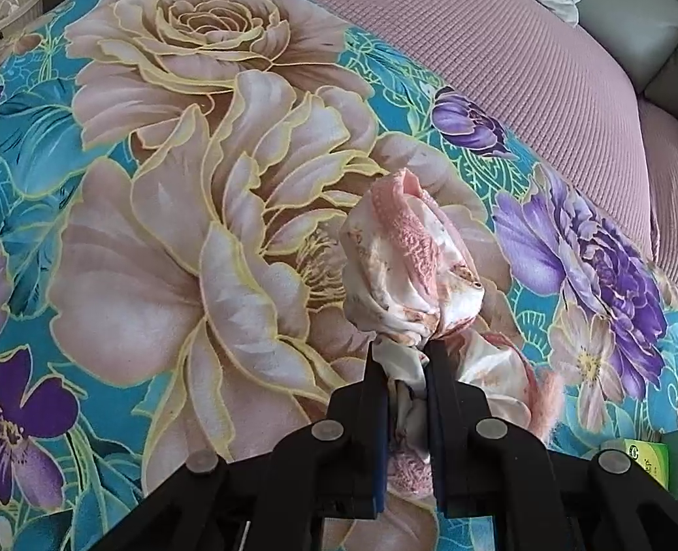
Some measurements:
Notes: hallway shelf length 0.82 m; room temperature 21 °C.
how far is the spot at pixel [111, 490] from the spot at pixel [141, 331] in real life
Give it in cm. Answer: Roughly 7.4 cm.
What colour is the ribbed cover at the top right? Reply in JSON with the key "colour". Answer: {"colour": "pink"}
I need to know which is nearer the camera, the spot at pixel [97, 299] or the bunched pink-and-white cloth located at [410, 266]. Answer: I'd say the bunched pink-and-white cloth located at [410, 266].
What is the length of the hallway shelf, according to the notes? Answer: 0.82 m
Depth reading at the spot at pixel [111, 490] in cm? Answer: Its depth is about 13.5 cm.
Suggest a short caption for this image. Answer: Gripper holding cloth over floral fabric
What's the spatial distance between the spot at pixel [142, 327] and the bunched pink-and-white cloth located at [410, 266] in cm? Answer: That's roughly 12.9 cm.
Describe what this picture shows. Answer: A black two-jawed gripper holds a bunched piece of cloth above a brightly coloured floral fabric, with a ribbed cover behind it.
